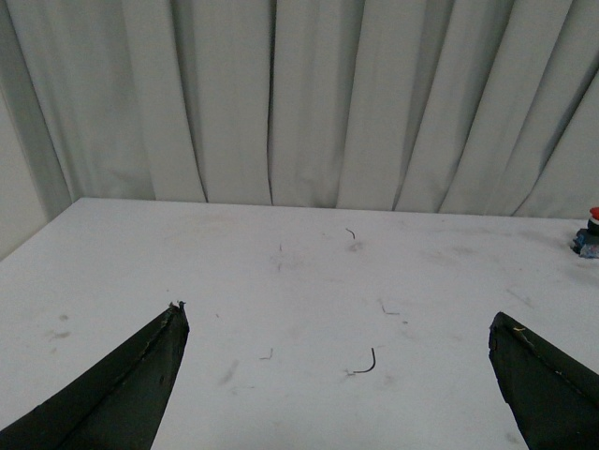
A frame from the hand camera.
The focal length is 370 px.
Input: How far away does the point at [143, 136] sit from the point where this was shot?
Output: ~24.3 inches
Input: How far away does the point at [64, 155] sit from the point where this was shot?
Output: ~25.4 inches
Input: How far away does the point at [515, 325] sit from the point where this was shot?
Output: ~3.6 inches
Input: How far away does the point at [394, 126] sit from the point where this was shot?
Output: ~23.3 inches
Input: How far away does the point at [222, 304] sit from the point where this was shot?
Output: ~18.9 inches
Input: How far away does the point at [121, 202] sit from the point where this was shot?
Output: ~27.6 inches
